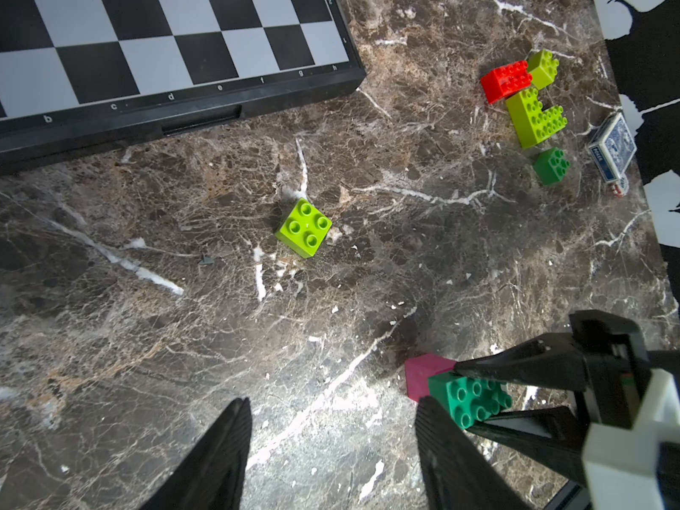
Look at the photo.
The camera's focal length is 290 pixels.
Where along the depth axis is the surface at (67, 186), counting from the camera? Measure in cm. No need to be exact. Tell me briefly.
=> 17cm, roughly.
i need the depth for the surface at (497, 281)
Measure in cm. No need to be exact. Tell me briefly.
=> 33cm.
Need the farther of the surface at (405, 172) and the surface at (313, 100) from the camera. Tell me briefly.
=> The surface at (405, 172), by depth.
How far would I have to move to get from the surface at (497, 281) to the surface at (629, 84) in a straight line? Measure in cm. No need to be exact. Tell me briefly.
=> Best guess: 55cm.
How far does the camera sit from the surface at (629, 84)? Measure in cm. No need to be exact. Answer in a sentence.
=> Its depth is about 56cm.
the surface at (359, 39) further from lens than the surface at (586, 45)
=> no
